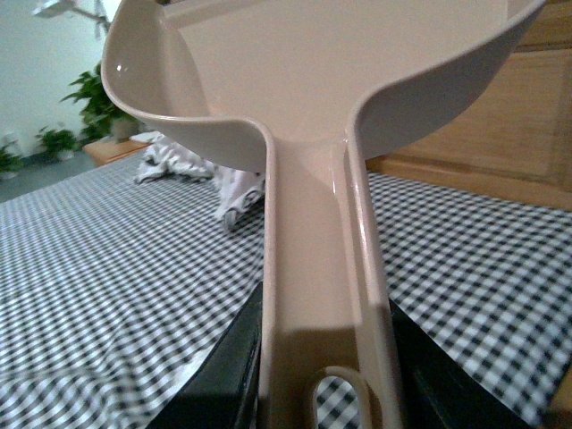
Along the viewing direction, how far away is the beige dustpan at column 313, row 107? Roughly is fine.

Maybe 19 centimetres.

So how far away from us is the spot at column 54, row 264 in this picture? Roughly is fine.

Around 75 centimetres.

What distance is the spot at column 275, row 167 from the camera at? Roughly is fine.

Its depth is about 10 centimetres.

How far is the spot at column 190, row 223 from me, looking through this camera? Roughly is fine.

Around 81 centimetres.

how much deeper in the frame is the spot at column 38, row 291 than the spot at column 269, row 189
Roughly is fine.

Something like 57 centimetres.

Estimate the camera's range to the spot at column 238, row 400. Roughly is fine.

Maybe 6 centimetres.

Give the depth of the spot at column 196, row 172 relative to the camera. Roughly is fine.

Roughly 103 centimetres.

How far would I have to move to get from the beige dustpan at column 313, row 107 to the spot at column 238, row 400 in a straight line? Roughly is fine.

Roughly 16 centimetres.

